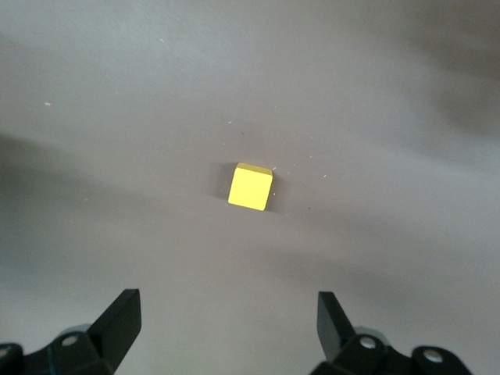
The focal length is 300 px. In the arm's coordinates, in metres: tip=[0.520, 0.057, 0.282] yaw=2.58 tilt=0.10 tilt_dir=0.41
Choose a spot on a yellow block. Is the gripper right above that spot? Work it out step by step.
Yellow block: at (251, 187)
Going straight down, the gripper lands at: (252, 198)
Offset right in the image ~ 0.000 m
Offset up in the image ~ 0.015 m
Image right, in the arm's axes = (cos(yaw), sin(yaw)) = (cos(2.58), sin(2.58)) = (-0.846, 0.533)
Image up, in the arm's axes = (-sin(yaw), cos(yaw)) = (-0.533, -0.846)
Move = offset right * image right + offset up * image up = 0.000 * (-0.846, 0.533) + 0.015 * (-0.533, -0.846) = (-0.008, -0.013) m
Target = tip + move = (0.520, 0.057) + (-0.008, -0.013) = (0.512, 0.044) m
Distance to move = sqrt((-0.008)**2 + (-0.013)**2) = 0.015 m
Lined up (within 0.02 m)? 0.015 < 0.02, so yes
